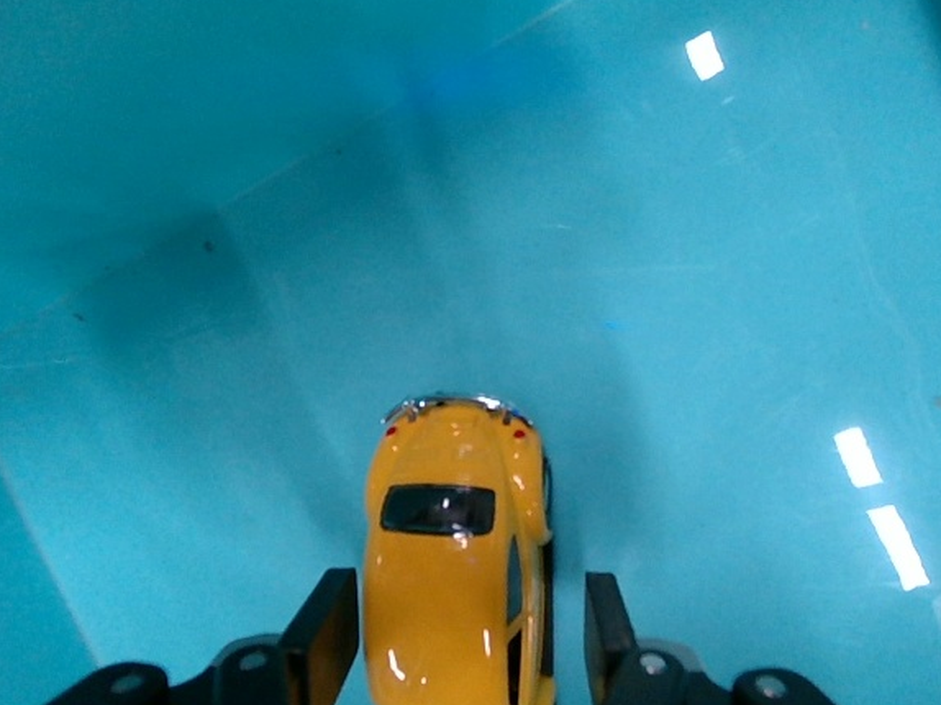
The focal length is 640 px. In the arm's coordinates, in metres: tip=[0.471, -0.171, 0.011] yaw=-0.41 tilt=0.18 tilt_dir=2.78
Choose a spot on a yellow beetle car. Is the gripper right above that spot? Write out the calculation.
Yellow beetle car: at (458, 486)
Spot straight below the gripper: (473, 604)
Error right in the image: about 0.001 m
Error up in the image: about 0.038 m
Image right, in the arm's axes = (cos(yaw), sin(yaw)) = (cos(-0.41), sin(-0.41)) = (0.917, -0.399)
Image up, in the arm's axes = (-sin(yaw), cos(yaw)) = (0.399, 0.917)
Move = error right * image right + error up * image up = 0.001 * (0.917, -0.399) + 0.038 * (0.399, 0.917) = (0.016, 0.034) m
Goal = tip + move = (0.471, -0.171) + (0.016, 0.034) = (0.487, -0.137) m
Distance to move = sqrt(0.016^2 + 0.034^2) = 0.038 m
Lined up (within 0.02 m)? 0.038 >= 0.02, so no
